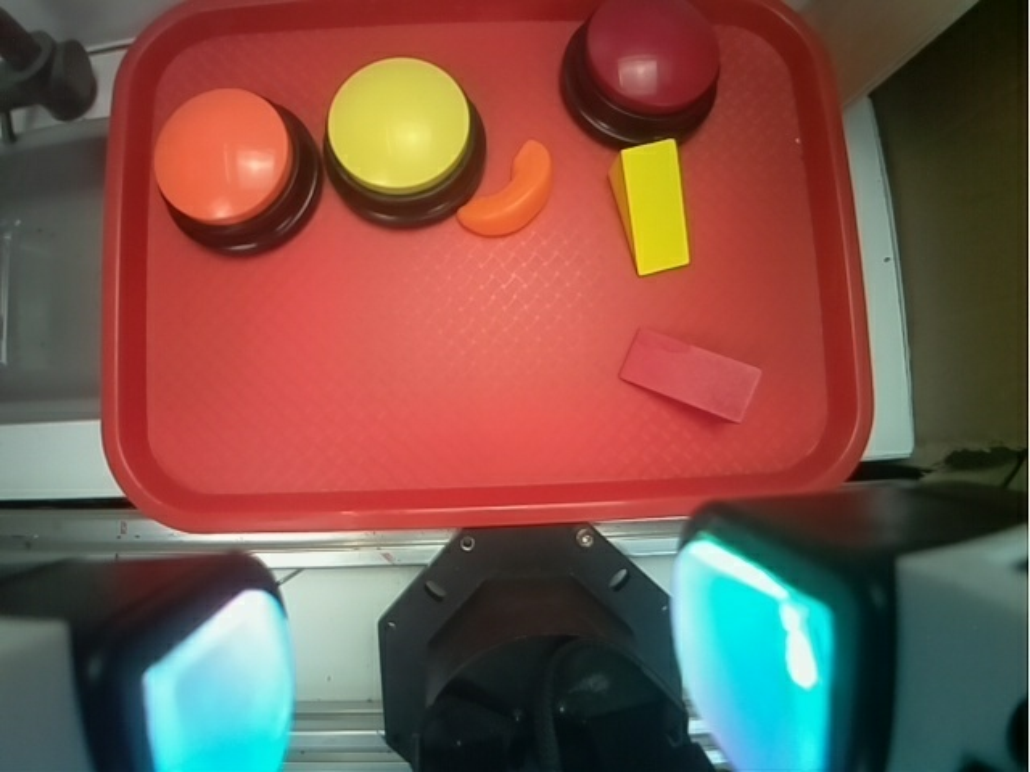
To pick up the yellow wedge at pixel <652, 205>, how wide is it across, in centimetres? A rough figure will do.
4
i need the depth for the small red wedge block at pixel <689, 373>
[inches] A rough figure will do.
12
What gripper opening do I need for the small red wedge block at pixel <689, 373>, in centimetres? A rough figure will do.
3
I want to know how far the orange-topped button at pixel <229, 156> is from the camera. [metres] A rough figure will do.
0.28
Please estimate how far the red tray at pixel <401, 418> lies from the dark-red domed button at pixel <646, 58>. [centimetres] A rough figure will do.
24
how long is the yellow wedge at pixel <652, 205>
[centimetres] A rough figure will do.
7
